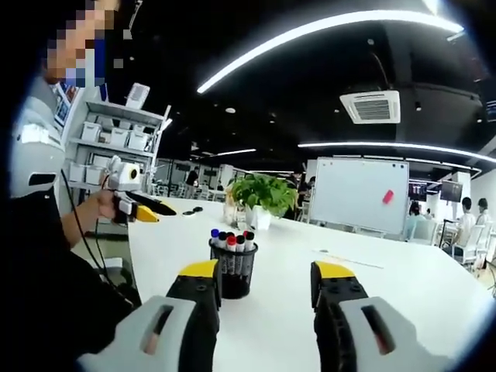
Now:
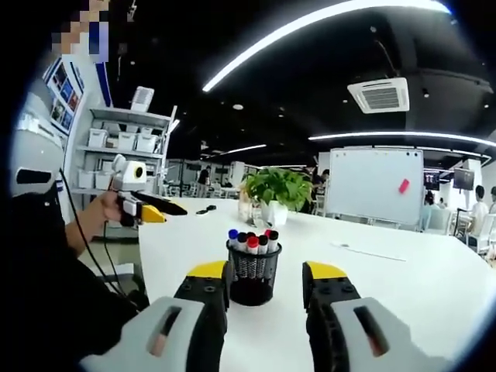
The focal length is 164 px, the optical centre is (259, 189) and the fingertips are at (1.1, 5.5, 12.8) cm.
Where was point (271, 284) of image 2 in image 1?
[248, 281]
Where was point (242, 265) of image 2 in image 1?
[222, 261]
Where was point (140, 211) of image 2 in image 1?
[135, 211]
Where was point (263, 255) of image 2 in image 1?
[240, 253]
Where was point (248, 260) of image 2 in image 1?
[227, 257]
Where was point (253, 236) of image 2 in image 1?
[232, 235]
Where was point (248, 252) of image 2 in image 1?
[227, 249]
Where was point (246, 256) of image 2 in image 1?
[226, 252]
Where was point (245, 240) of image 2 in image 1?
[225, 238]
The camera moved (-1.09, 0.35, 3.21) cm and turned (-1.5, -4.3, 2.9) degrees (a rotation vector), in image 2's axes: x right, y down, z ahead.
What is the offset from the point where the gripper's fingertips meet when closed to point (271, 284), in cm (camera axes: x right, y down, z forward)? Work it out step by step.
Match in image 1: (248, 281)
Lens distortion: too large to triangulate
Estimated depth ≈ 23.5 cm
Right of the camera ≈ 1.9 cm
Down from the camera ≈ 15.6 cm
From the fingertips = (right, down, depth) - fingertips = (1.9, 15.6, 23.5) - (1.1, 5.5, 12.8) = (0.8, 10.1, 10.7) cm
Would closing now pinch that exact spot? no
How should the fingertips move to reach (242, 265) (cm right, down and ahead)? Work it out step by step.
Match in image 1: (222, 261)
Lens distortion: small
Without the rotation = (222, 261) rotated by (1.5, 4.3, -2.9) degrees = (239, 256)
Shift in y = 256 - 265 = -9 px, too small to triangulate
Estimated depth ≈ 21.7 cm
Right of the camera ≈ -2.5 cm
Down from the camera ≈ 11.0 cm
From the fingertips = (right, down, depth) - fingertips = (-2.5, 11.0, 21.7) - (1.1, 5.5, 12.8) = (-3.6, 5.5, 8.9) cm
Would closing now pinch that exact spot? no
